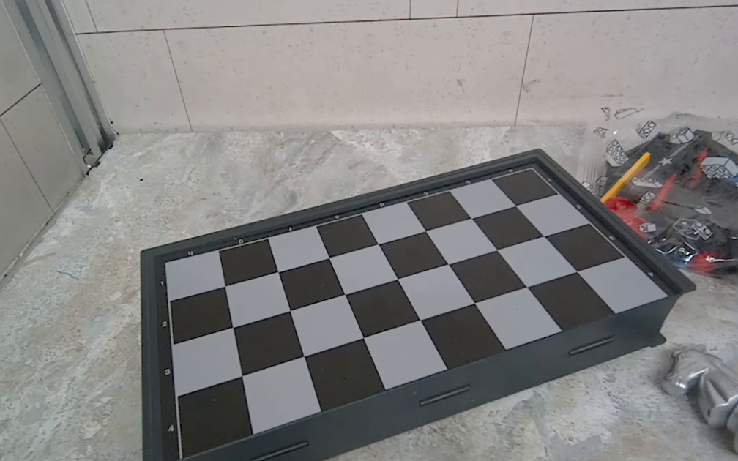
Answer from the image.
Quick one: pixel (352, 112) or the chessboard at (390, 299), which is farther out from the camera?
Pixel (352, 112) lies farther out.

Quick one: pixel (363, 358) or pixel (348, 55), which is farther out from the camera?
Pixel (348, 55) lies farther out.

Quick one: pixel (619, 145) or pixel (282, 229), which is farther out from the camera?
Pixel (619, 145) lies farther out.

